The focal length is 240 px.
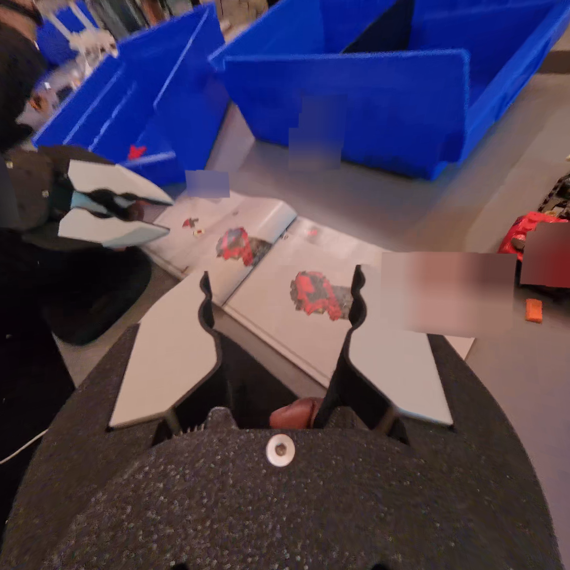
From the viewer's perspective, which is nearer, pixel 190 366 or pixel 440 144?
pixel 190 366

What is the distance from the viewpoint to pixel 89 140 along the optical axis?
39.2 centimetres

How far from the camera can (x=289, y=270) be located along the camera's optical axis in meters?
0.231

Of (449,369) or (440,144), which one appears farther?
(440,144)

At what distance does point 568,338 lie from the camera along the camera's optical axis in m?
0.150

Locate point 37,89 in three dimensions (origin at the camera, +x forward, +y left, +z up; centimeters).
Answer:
(100.9, 104.5, 82.6)

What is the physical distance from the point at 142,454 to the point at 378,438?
52 mm

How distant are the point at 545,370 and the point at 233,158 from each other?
0.395m

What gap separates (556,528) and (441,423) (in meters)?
0.141

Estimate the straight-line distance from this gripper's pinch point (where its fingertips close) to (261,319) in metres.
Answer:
0.084

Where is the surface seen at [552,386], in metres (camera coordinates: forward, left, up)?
(0.142, -0.159, -0.060)

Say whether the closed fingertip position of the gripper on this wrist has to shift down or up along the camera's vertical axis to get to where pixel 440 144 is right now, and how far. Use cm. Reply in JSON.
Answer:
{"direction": "up", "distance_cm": 10.3}

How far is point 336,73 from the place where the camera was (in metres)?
0.198

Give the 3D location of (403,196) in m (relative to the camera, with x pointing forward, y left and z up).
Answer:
(0.237, -0.117, 0.088)

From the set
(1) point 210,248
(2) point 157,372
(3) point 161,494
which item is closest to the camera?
(3) point 161,494

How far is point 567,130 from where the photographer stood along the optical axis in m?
0.219

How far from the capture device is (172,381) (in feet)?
0.221

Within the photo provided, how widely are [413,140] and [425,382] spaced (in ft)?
0.706

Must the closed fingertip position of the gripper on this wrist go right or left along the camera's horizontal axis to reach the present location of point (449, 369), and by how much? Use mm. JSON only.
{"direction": "right", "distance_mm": 50}

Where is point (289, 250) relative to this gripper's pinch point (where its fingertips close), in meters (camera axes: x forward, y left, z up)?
(0.099, -0.006, 0.025)

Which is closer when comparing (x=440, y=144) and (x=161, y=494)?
(x=161, y=494)

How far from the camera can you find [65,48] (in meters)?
1.086

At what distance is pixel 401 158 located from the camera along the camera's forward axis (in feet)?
0.741

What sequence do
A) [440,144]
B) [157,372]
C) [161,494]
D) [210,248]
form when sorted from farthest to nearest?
1. [210,248]
2. [440,144]
3. [157,372]
4. [161,494]

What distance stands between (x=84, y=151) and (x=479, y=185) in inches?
14.01

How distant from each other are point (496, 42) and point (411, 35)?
0.314 ft

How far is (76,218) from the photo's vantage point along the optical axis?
0.210 metres
